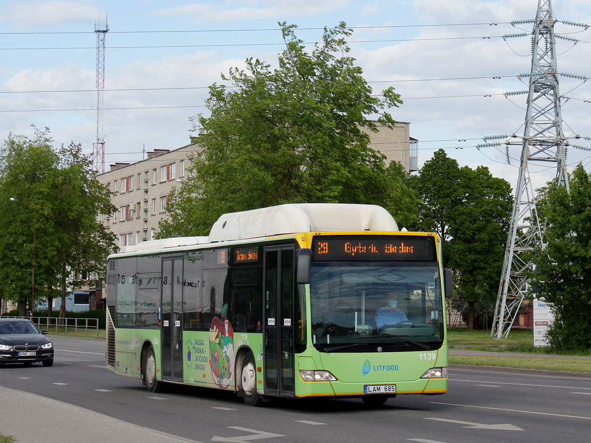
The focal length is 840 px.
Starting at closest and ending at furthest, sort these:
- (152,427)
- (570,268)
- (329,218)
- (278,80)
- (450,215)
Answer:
(152,427), (329,218), (570,268), (278,80), (450,215)

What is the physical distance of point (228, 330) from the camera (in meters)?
14.9

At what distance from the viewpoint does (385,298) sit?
1300cm

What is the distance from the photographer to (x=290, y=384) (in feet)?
42.5

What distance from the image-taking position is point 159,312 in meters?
17.6

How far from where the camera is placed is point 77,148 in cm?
7237

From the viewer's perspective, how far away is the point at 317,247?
13.1 metres

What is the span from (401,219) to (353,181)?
3.34 m

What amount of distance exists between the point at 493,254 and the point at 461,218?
12.3ft

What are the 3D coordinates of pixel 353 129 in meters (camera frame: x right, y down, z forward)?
(2.76, -4.39, 40.22)

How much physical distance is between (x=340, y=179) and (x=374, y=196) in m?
3.75

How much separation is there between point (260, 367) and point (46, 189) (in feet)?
185

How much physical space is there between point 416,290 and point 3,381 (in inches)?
491

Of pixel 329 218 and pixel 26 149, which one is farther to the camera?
pixel 26 149

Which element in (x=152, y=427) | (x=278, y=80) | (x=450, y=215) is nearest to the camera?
(x=152, y=427)

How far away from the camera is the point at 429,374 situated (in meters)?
13.1

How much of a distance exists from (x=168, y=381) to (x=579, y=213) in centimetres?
2005

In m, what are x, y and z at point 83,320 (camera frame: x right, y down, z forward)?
(-15.08, 7.05, 59.66)

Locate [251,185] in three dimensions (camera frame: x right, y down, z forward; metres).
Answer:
(-1.93, -1.60, 36.95)

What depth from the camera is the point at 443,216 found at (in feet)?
219

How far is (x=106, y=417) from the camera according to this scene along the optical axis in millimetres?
11809

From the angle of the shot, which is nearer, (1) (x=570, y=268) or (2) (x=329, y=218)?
(2) (x=329, y=218)

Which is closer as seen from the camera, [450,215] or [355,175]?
[355,175]
